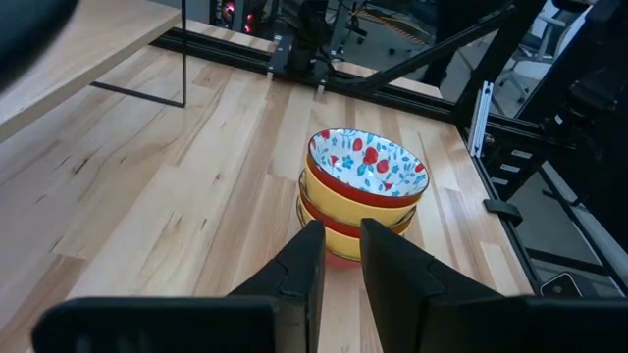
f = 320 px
<question>The top bowl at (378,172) is on the left or the right of the end effector?</question>
<answer>Right.</answer>
